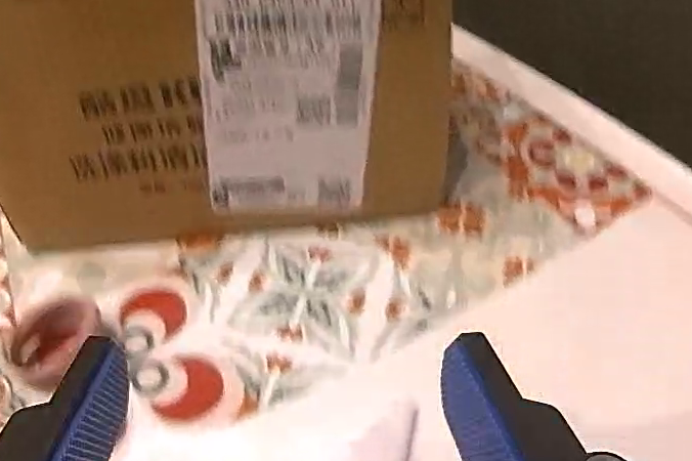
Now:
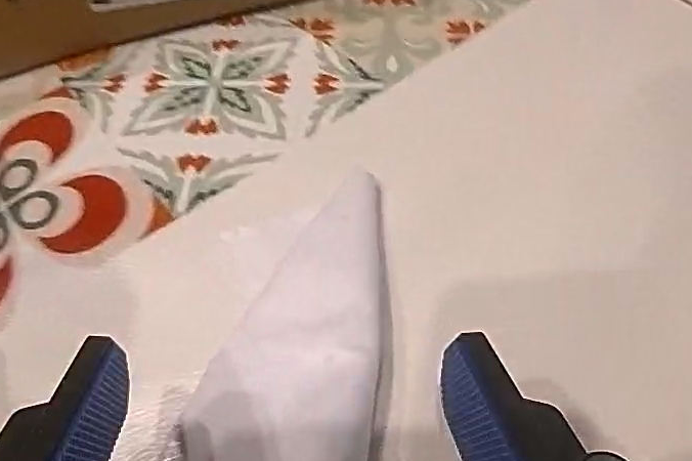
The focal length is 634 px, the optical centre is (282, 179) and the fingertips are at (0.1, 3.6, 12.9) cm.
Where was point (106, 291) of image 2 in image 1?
[199, 458]
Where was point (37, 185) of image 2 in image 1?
[152, 355]
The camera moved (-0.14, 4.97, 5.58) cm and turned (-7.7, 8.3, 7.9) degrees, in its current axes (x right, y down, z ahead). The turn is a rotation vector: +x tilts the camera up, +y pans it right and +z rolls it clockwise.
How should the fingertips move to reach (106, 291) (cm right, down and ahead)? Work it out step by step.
Same point in image 1: (199, 458)
Lens distortion: too large to triangulate
Depth ≈ 17.5 cm
Right of the camera ≈ -5.0 cm
Down from the camera ≈ 3.2 cm
Offset = (right, down, depth) - fingertips = (-5.0, 3.2, 17.5) - (0.1, 3.6, 12.9) = (-5.1, -0.4, 4.6) cm
If I closed now, would that point be between the fingertips? no
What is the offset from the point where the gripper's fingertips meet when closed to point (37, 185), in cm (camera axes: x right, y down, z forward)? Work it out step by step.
Same point in image 1: (152, 355)
Lens distortion: too large to triangulate
Depth ≈ 20.9 cm
Right of the camera ≈ -8.5 cm
Down from the camera ≈ 0.2 cm
Offset = (right, down, depth) - fingertips = (-8.5, 0.2, 20.9) - (0.1, 3.6, 12.9) = (-8.6, -3.4, 8.0) cm
If I closed now, would that point be between the fingertips? no
